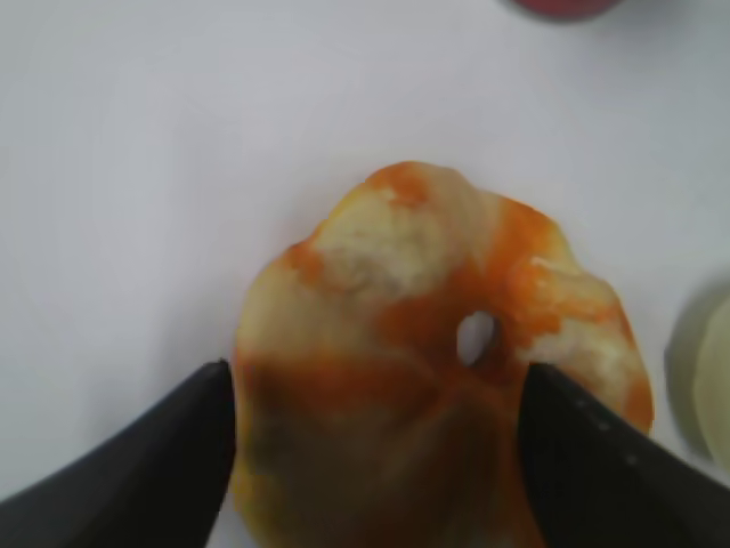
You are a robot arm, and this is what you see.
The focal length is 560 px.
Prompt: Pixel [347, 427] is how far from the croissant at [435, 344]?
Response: 26 millimetres.

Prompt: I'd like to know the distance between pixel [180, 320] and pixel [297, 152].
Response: 52 millimetres.

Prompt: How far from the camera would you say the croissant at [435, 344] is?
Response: 124 millimetres.

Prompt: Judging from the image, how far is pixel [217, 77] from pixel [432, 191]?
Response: 62 millimetres.

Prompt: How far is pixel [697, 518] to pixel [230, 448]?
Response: 84 millimetres.

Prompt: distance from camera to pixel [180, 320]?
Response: 144 millimetres.

